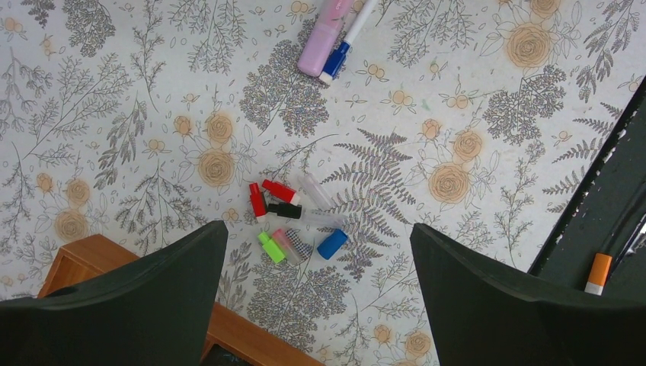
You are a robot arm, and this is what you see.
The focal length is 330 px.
Query: In this image, how far are the gripper's fingertips from the blue cap at x=335, y=240 (centimetres)?
Result: approx 18.2 cm
Query: In this image, how far are the gripper's fingertips from the pink highlighter at x=328, y=26 (centimetres)?
Result: approx 22.6 cm
